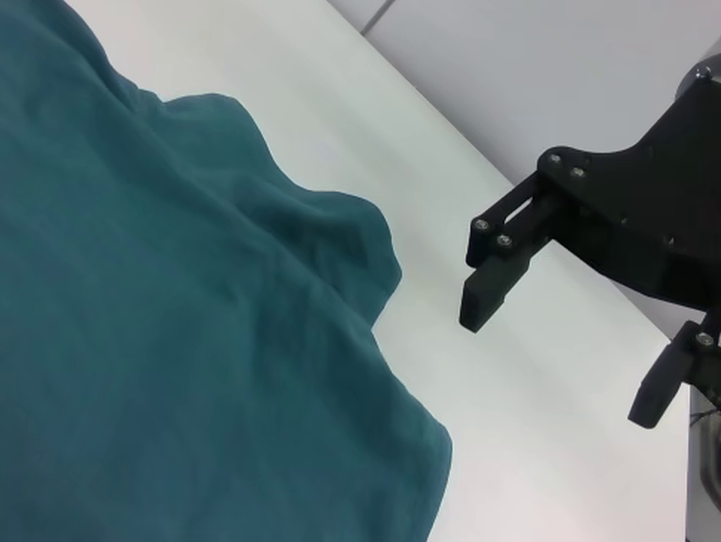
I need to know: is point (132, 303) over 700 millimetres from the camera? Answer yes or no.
No.
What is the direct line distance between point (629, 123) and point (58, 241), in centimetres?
51.9 centimetres.
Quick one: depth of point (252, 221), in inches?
18.2 inches.
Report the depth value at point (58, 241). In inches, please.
14.8 inches.
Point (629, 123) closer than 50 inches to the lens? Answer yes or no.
Yes.
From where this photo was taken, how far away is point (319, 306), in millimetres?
430 millimetres.
